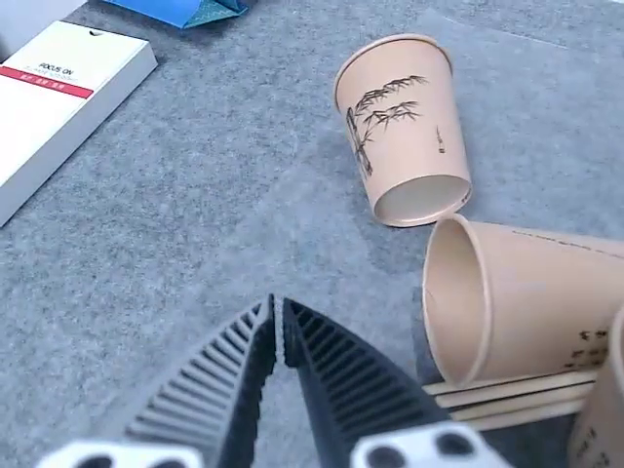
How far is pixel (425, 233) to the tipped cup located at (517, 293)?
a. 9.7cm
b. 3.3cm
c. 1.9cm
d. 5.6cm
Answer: a
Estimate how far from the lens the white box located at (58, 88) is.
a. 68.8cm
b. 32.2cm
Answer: b
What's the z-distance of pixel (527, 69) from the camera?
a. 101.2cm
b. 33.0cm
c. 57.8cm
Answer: b
